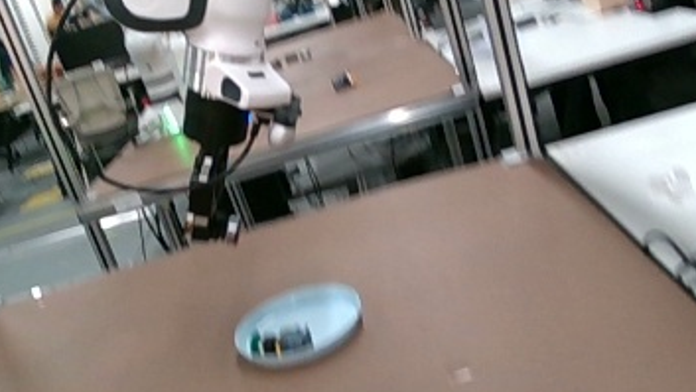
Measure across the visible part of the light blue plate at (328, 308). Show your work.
True span ≈ 18.4 cm
Opposite edges: (239, 354), (360, 300)
Apparent span = √((360 - 239)² + (354 - 300)²) = 133 px
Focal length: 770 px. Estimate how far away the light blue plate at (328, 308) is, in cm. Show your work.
Distance = focal length · true span / apparent span = 770 · 18.4 / 133 = 106.5 cm
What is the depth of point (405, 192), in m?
1.493
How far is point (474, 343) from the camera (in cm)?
91.8
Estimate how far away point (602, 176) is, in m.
1.276
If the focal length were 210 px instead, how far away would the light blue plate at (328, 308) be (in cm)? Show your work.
Distance = focal length · true span / apparent span = 210 · 18.4 / 133 = 29.1 cm
